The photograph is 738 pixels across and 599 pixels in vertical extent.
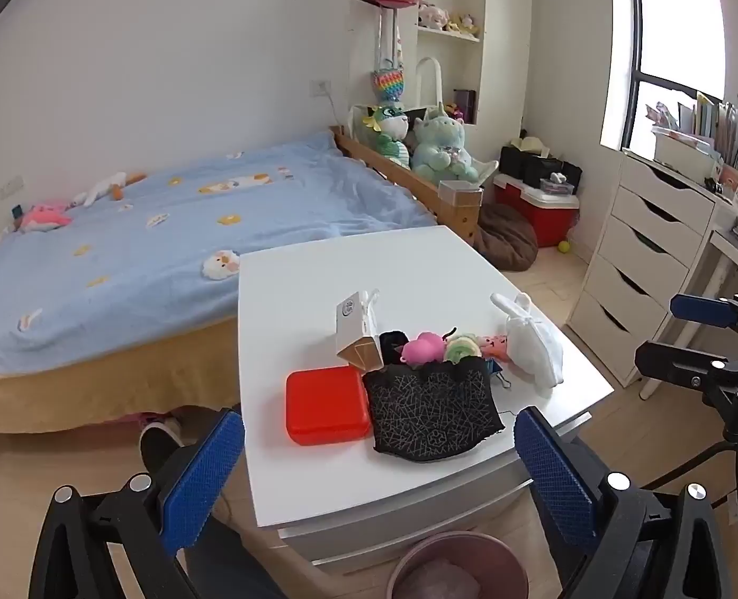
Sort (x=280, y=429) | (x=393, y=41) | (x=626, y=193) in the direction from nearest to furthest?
(x=280, y=429) → (x=626, y=193) → (x=393, y=41)

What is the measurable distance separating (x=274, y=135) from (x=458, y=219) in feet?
3.934

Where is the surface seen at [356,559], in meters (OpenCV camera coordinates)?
(-0.022, 0.364, 0.352)

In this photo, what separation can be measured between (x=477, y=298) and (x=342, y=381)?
0.210 m

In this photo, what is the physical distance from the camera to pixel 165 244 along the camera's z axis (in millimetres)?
692

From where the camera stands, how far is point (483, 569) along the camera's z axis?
39.6 cm

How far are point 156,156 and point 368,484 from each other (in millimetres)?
1679

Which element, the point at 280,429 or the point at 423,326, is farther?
the point at 423,326

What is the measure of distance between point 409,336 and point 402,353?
1.80 inches

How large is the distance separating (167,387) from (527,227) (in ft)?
5.166

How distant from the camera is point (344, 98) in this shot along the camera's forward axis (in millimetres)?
1319

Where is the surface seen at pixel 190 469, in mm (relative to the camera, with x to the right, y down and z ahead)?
(-48, 44, 69)

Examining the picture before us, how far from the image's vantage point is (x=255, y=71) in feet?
3.820

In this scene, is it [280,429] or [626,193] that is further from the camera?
[626,193]

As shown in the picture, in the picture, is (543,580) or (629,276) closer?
(543,580)

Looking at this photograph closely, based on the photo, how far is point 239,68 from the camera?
1129 mm

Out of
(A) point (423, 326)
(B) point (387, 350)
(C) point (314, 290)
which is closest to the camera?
(B) point (387, 350)

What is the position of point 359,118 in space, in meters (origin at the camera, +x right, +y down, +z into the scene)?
(-0.045, -0.779, 1.245)

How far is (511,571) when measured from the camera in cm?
32.8

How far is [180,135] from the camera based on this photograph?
121.7 cm

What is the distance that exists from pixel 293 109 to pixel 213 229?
0.932m

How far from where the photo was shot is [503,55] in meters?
1.231

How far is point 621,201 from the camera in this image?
2.427ft
